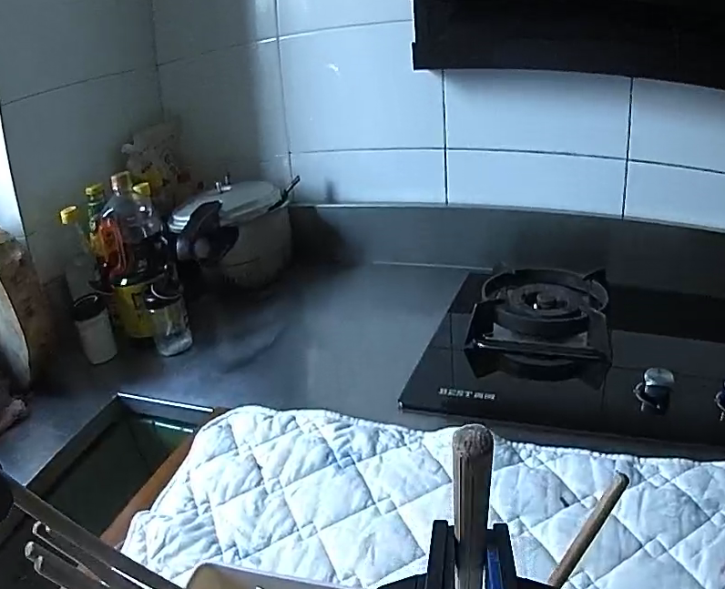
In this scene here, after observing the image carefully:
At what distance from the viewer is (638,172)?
890mm

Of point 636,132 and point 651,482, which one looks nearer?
point 651,482

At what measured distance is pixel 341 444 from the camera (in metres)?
0.591

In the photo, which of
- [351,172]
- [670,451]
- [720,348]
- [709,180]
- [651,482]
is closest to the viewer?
[651,482]

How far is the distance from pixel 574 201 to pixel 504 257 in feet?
0.551

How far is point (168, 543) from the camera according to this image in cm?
48.3

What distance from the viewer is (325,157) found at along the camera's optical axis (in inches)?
43.85

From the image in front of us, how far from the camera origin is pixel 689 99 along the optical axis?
2.616 feet

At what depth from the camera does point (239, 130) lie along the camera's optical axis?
1.160 meters

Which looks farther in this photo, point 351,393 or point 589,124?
point 589,124

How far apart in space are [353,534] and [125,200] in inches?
27.20

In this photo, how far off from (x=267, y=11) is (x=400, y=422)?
2.810 feet

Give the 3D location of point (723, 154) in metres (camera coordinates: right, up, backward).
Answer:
(0.602, 0.273, -0.808)

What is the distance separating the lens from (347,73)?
102.3cm

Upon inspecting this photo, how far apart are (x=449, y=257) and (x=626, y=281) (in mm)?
337

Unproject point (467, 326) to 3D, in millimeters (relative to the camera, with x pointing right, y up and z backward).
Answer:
(159, -48, -840)

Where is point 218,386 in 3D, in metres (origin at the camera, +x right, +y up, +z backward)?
(-0.209, -0.125, -0.782)

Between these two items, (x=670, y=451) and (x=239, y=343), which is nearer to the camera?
(x=670, y=451)

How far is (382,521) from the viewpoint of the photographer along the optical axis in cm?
48.4

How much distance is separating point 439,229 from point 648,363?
19.03 inches

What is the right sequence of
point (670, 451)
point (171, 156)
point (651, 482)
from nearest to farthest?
point (651, 482) → point (670, 451) → point (171, 156)

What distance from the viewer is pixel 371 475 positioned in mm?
543

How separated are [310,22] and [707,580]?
1082 millimetres
